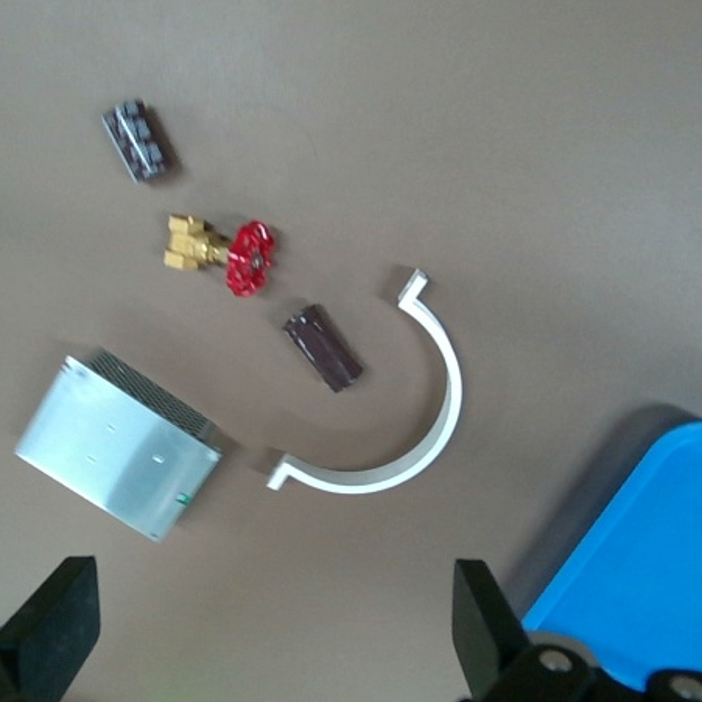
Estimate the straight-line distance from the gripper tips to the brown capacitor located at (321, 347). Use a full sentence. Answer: The distance from the fingertips to the brown capacitor located at (321, 347) is 27.4 cm.
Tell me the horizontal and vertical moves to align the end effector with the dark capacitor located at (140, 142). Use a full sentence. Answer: Centering the claw on the dark capacitor located at (140, 142) means moving it 10.3 cm left and 18.6 cm up.
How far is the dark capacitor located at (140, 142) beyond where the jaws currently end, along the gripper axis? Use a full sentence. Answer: The forward offset of the dark capacitor located at (140, 142) from the gripper's fingertips along the approach axis is 24.6 cm.
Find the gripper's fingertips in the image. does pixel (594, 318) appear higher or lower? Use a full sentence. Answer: Pixel (594, 318) is higher in the image.
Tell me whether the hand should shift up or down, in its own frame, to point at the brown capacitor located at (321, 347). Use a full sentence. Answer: In the gripper frame, pointing straight at the brown capacitor located at (321, 347) requires the gripper to move up.
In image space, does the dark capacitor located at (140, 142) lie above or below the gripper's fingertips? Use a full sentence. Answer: In the picture, the dark capacitor located at (140, 142) is above the gripper's fingertips.
